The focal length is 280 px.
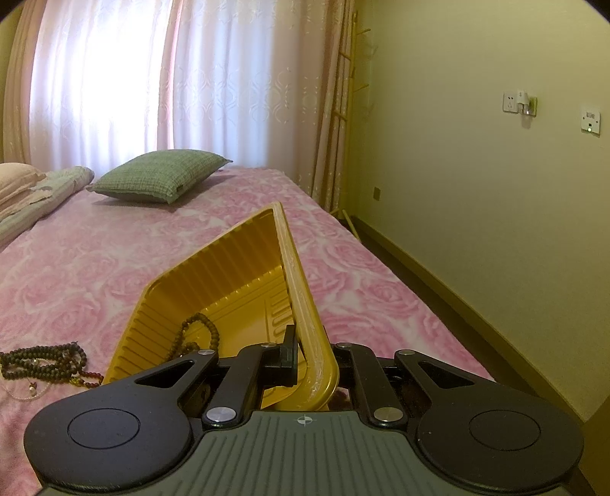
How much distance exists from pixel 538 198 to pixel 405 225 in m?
0.916

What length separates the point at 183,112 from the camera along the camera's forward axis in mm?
1506

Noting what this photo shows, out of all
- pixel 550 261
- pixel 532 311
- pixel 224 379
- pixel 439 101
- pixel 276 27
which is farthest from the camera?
pixel 276 27

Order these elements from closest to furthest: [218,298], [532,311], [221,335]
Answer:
[221,335] < [218,298] < [532,311]

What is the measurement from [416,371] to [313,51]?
207.1 cm

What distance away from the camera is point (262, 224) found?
1.045 ft

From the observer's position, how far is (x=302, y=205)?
2.538ft

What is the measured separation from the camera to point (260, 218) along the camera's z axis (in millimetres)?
316

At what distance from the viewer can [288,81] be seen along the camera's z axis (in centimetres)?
160.6

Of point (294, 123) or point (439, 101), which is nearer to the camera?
point (439, 101)

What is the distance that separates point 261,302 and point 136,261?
351 mm

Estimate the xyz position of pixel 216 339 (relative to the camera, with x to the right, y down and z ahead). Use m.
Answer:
(-0.082, 0.070, 0.250)

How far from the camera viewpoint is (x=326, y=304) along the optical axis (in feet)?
1.231

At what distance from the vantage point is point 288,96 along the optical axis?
165.8 centimetres

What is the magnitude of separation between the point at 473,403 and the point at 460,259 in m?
1.413

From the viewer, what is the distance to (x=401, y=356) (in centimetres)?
8.6

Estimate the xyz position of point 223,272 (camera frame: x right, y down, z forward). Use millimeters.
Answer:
(-97, 10, 333)

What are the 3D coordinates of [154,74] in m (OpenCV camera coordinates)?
(-0.947, -1.196, 1.321)

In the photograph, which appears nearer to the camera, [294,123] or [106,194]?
[106,194]

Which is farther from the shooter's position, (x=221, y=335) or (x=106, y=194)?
(x=106, y=194)

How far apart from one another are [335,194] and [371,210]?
0.290m

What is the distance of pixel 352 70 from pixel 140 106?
4.755 ft

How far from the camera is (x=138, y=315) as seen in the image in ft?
0.904
